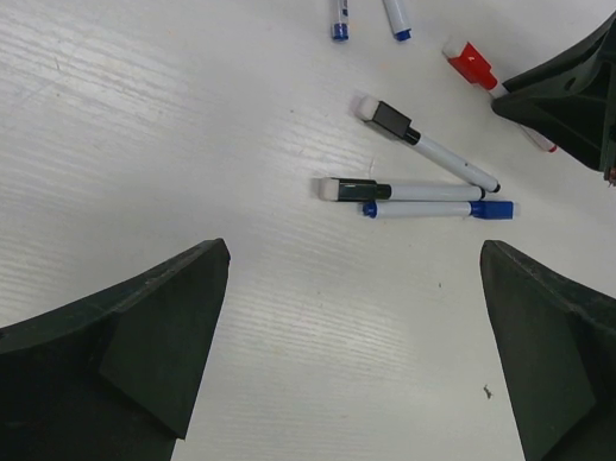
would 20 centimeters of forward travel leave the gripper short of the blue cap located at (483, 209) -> no
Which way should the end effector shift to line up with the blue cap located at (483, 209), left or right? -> right
